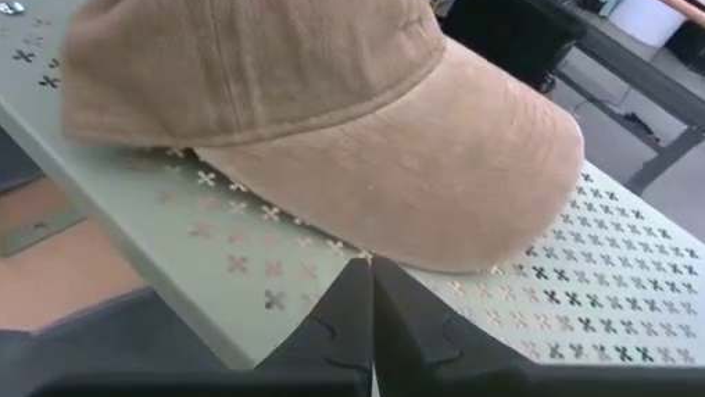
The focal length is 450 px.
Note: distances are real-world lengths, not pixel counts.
point-to-point distance the spot at (623, 154)–the spot at (200, 139) - 2.90m
range the spot at (121, 156) to the spot at (392, 296) - 0.11m
the spot at (200, 139) camera distance - 0.14m
nearer item, the spot at (392, 296) vs the spot at (88, 22) - The spot at (392, 296)
